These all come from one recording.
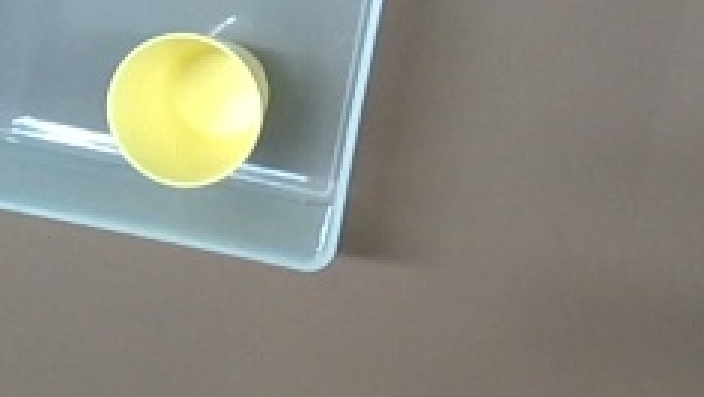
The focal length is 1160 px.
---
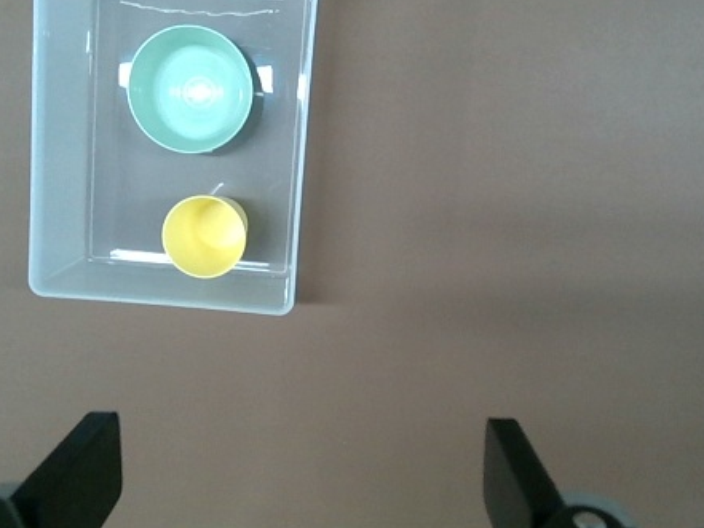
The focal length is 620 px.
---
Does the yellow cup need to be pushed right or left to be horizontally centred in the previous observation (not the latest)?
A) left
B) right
B)
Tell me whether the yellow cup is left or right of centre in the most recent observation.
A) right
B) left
B)
